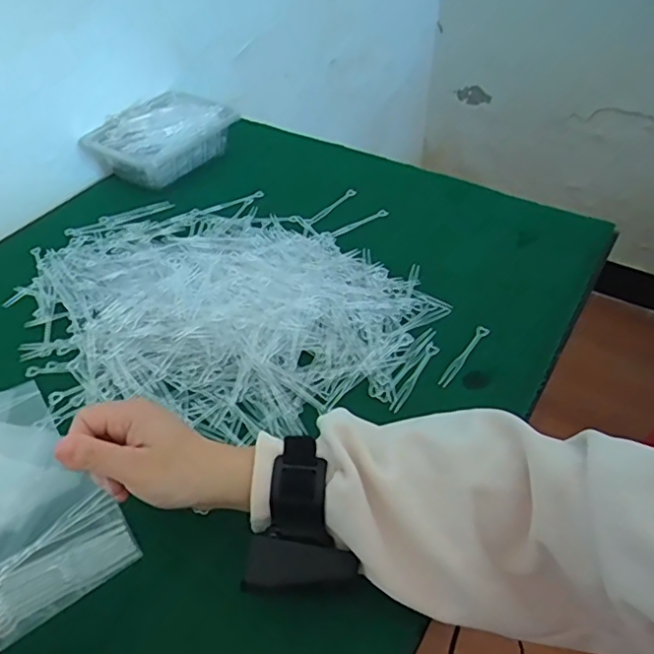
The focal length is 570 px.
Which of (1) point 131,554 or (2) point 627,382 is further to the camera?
(2) point 627,382

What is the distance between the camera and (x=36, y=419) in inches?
19.15

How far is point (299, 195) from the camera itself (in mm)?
819

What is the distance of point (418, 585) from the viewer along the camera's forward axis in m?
0.357

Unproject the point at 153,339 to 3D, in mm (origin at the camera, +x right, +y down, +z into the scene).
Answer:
(-160, 11, 527)

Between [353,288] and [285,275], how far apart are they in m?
0.069

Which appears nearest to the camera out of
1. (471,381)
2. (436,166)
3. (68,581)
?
(68,581)

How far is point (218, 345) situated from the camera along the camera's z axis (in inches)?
20.38

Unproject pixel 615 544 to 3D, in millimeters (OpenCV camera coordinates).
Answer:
(155, 117, 308)

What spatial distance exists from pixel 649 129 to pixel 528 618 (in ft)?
4.459

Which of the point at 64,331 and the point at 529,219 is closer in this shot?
the point at 64,331

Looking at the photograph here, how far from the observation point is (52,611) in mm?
344

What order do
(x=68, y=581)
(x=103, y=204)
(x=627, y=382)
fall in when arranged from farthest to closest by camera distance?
1. (x=627, y=382)
2. (x=103, y=204)
3. (x=68, y=581)

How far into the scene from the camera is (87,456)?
0.358 metres

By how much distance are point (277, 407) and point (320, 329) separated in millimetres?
91

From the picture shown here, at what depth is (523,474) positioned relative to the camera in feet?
1.190

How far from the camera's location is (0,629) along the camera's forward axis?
330 millimetres

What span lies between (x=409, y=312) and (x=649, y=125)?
1.133 meters

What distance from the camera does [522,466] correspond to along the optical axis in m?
0.365

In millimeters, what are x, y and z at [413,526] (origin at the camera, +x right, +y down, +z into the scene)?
(54, 124, 356)

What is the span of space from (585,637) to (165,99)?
75.4 cm

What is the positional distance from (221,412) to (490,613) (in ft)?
0.835

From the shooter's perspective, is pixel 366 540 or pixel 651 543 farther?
pixel 366 540
